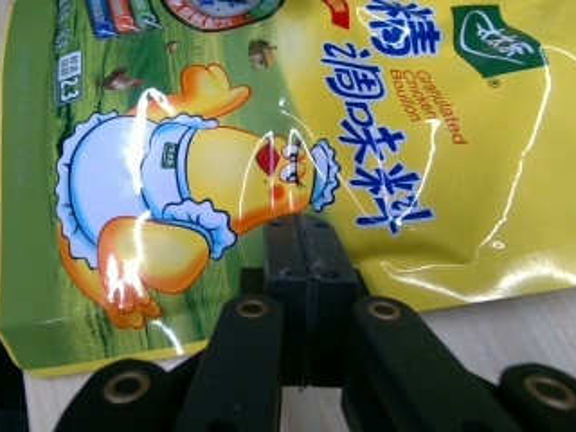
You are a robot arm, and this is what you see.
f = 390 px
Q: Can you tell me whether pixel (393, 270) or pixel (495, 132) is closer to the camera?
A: Pixel (393, 270).
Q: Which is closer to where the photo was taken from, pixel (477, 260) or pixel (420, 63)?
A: Pixel (477, 260).
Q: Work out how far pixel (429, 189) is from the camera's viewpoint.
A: Around 0.108 meters.
